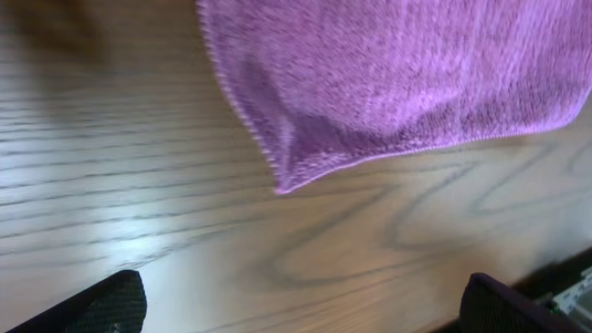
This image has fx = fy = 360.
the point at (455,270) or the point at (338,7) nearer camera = point at (338,7)
